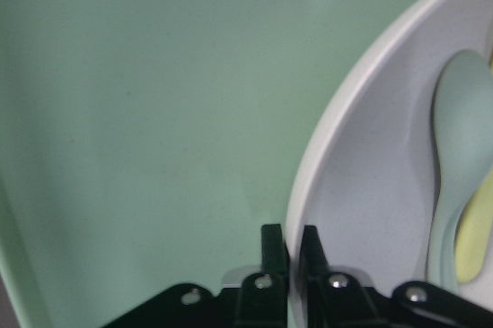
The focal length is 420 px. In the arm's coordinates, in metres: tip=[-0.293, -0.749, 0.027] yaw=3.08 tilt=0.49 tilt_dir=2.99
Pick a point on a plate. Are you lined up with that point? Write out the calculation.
Plate: at (365, 186)
Going straight down, the gripper lands at: (256, 223)
Offset right in the image ~ 0.035 m
Offset up in the image ~ 0.020 m
Image right, in the arm's axes = (cos(yaw), sin(yaw)) = (cos(3.08), sin(3.08)) = (-0.998, 0.062)
Image up, in the arm's axes = (-sin(yaw), cos(yaw)) = (-0.062, -0.998)
Move = offset right * image right + offset up * image up = 0.035 * (-0.998, 0.062) + 0.020 * (-0.062, -0.998) = (-0.036, -0.018) m
New position = tip + move = (-0.293, -0.749) + (-0.036, -0.018) = (-0.329, -0.767) m
Distance to move = sqrt((-0.036)**2 + (-0.018)**2) = 0.040 m
Lined up (within 0.02 m)? 0.040 >= 0.02, so no
